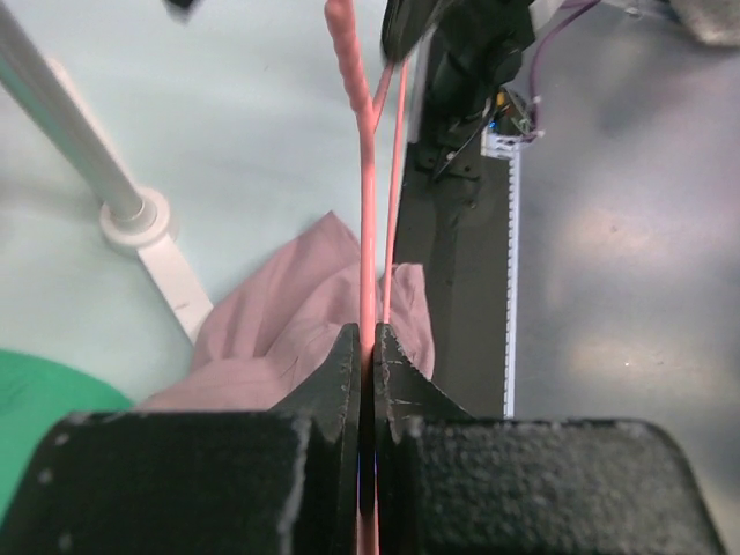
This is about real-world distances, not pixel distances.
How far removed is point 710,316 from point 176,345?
0.538 meters

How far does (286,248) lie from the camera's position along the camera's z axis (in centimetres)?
41.1

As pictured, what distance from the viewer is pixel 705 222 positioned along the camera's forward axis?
1.726 ft

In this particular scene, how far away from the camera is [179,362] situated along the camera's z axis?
1.206 ft

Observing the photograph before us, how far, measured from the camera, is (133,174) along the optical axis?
0.414 metres

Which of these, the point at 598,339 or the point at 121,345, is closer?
the point at 121,345

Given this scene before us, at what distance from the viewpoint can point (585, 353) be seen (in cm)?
43.8

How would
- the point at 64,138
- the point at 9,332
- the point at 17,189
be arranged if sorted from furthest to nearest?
the point at 17,189, the point at 9,332, the point at 64,138

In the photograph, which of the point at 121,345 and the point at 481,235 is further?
the point at 481,235

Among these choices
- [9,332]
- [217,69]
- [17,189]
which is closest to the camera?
[9,332]

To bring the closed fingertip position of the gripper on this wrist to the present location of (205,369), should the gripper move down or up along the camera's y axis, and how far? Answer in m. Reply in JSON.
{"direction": "down", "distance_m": 0.047}

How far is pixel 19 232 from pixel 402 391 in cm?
42.4

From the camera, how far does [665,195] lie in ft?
1.732

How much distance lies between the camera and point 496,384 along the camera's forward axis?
410 mm

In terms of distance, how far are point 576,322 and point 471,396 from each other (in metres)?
0.138

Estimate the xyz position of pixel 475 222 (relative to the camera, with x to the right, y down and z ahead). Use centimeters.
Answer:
(10.5, -6.0, 46.4)

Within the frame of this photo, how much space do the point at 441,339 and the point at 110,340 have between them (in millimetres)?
280

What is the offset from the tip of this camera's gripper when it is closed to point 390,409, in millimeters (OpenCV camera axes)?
(5, 5, -70)

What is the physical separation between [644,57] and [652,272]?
1.066ft

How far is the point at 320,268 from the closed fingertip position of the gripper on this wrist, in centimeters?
25.9

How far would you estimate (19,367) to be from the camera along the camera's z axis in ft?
1.102

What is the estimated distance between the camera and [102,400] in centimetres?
33.9

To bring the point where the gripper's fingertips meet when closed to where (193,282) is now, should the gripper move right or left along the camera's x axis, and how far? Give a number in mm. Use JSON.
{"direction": "left", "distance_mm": 148}

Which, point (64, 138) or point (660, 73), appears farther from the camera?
point (660, 73)

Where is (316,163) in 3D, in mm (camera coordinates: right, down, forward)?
(-58, -119, 457)

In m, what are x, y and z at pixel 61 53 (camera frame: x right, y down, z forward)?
(-0.308, -0.224, 0.442)

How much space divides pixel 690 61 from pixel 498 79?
1.353ft
